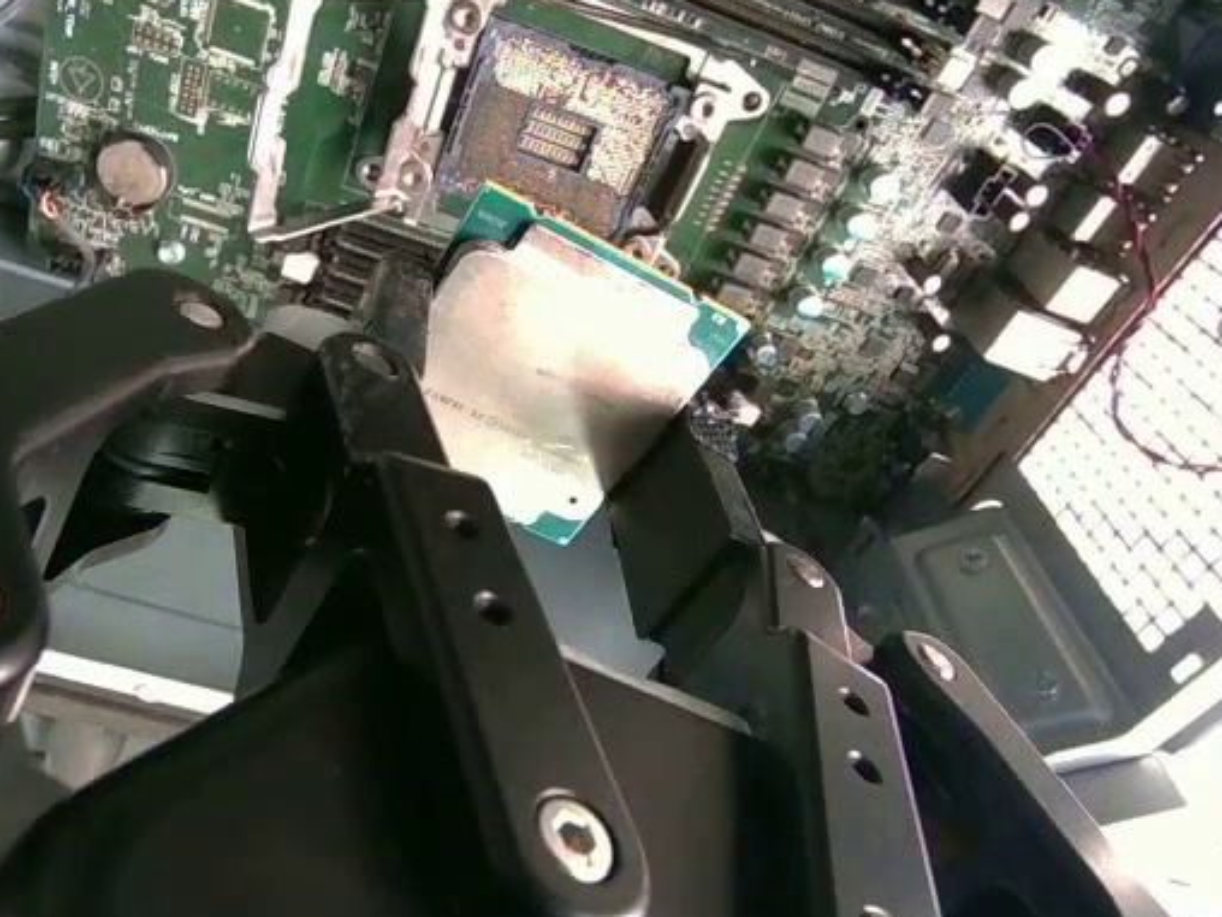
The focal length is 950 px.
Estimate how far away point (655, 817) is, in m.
0.076
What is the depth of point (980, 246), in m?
0.288
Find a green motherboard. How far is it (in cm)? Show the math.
Pixel: (785, 73)
Endpoints: (27, 179), (1081, 179)
Apparent span = 1081 - 27 = 1054 px
Real span ≈ 30.0 cm
Distance = focal length * real span / apparent span = 950 * 30.0 / 1054 = 27.0 cm
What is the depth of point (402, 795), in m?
0.069
